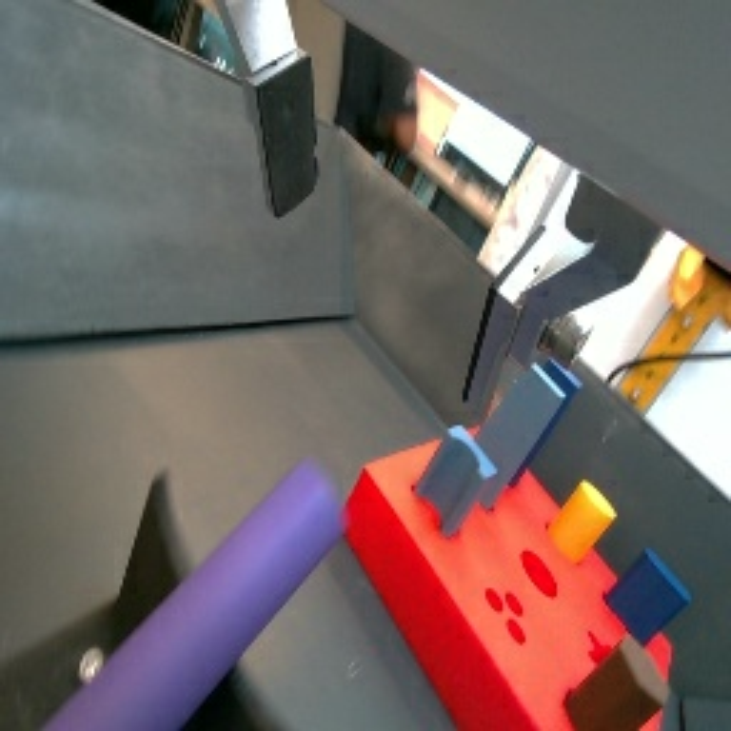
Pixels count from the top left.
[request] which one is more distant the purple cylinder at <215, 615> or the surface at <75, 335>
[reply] surface at <75, 335>
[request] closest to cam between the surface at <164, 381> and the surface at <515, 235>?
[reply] surface at <164, 381>
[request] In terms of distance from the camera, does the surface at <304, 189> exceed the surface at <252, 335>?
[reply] No
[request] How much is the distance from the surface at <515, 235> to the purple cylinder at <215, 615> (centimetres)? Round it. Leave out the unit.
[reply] 53
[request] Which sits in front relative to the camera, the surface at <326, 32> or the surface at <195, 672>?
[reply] surface at <195, 672>
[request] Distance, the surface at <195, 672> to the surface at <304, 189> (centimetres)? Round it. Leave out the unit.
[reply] 14
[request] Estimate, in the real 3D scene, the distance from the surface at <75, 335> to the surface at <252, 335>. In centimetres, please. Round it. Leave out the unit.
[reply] 17
